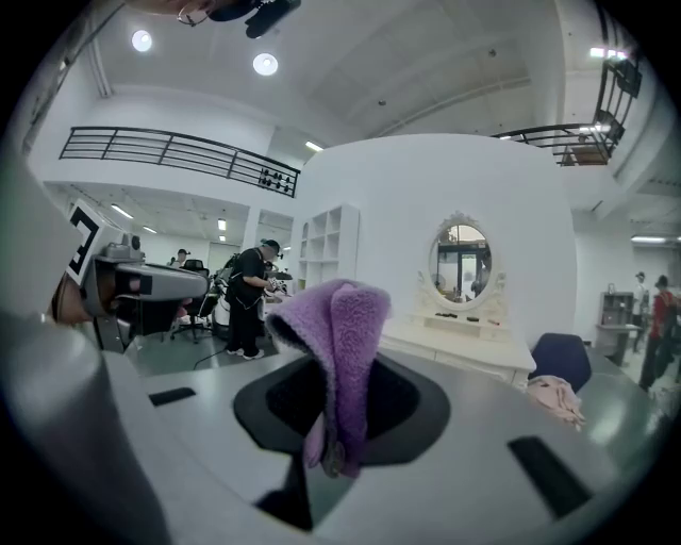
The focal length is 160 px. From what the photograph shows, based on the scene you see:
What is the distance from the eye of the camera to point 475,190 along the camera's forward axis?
35.81 inches

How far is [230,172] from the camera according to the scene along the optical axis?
2651mm

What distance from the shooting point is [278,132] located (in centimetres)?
357.7

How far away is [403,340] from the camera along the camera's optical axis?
2.766 ft

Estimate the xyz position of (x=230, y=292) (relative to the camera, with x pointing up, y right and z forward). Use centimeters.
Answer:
(-26.1, -126.3, 154.0)

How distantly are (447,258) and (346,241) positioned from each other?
1031 millimetres

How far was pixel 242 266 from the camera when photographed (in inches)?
61.30

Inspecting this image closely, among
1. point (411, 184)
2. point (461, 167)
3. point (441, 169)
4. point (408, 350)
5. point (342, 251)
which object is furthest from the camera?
point (342, 251)

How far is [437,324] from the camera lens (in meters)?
1.003

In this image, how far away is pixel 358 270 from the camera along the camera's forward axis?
5.896 ft

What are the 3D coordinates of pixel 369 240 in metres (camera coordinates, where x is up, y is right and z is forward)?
(0.308, 0.266, 1.703)

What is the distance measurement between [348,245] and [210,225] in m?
4.839

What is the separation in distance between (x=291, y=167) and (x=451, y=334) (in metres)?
4.383

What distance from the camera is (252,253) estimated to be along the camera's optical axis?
5.324 ft

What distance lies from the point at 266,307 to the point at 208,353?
1000 mm

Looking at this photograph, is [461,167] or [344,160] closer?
[461,167]

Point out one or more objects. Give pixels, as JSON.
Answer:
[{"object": "oval mirror", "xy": [460, 262]}]

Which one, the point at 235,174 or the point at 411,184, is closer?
the point at 411,184
